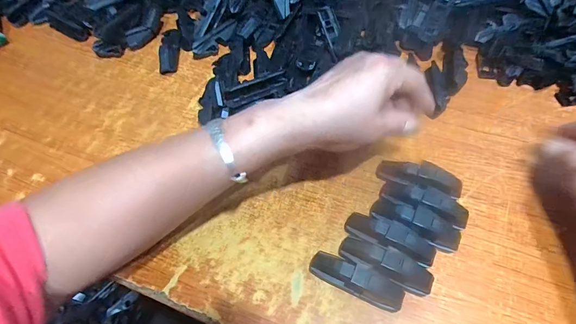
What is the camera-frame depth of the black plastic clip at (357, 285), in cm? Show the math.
Edges: (312, 257), (402, 301)
Actual span across the line of sight ≈ 8.0 cm
Span in the image = √((402 − 312)² + (301 − 257)²) = 100 px
Focal length ≈ 350 px
Depth = focal length × actual span / span in the image = 350 × 8.0 / 100 = 28.0 cm
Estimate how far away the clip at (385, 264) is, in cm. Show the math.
Edges: (343, 240), (432, 286)
Actual span across the line of sight ≈ 8.0 cm
Span in the image = √((432 − 343)² + (286 − 240)²) = 100 px
Depth = focal length × actual span / span in the image = 350 × 8.0 / 100 = 28.0 cm
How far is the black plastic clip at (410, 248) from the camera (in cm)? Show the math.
Edges: (347, 217), (435, 255)
Actual span across the line of sight ≈ 8.0 cm
Span in the image = √((435 − 347)² + (255 − 217)²) = 96 px
Depth = focal length × actual span / span in the image = 350 × 8.0 / 96 = 29.2 cm
